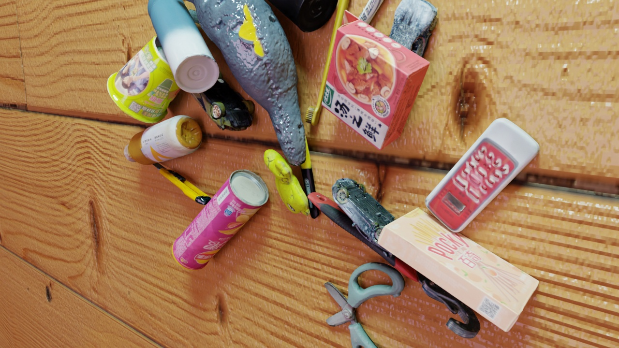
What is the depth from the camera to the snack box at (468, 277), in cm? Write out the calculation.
Edge pixels: (389, 223), (524, 308)
Real size across the view ≈ 17.5 cm
Size in pixels = √((524 − 389)² + (308 − 223)²) = 160 px
Focal length ≈ 440 px
Depth = focal length × real size ÷ size in pixels = 440 × 17.5 ÷ 160 = 48.1 cm
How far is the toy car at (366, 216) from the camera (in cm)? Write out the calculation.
Edge pixels: (335, 182), (382, 229)
Real size across the view ≈ 8.5 cm
Size in pixels = √((382 − 335)² + (229 − 182)²) = 66 px
Depth = focal length × real size ÷ size in pixels = 440 × 8.5 ÷ 66 = 56.7 cm
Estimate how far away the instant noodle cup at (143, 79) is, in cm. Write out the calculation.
Edge pixels: (111, 98), (163, 51)
Real size across the view ≈ 11.9 cm
Size in pixels = √((163 − 111)² + (98 − 51)²) = 70 px
Depth = focal length × real size ÷ size in pixels = 440 × 11.9 ÷ 70 = 74.8 cm
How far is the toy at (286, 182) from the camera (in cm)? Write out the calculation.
Edge pixels: (269, 149), (303, 214)
Real size across the view ≈ 10.7 cm
Size in pixels = √((303 − 269)² + (214 − 149)²) = 73 px
Depth = focal length × real size ÷ size in pixels = 440 × 10.7 ÷ 73 = 64.5 cm
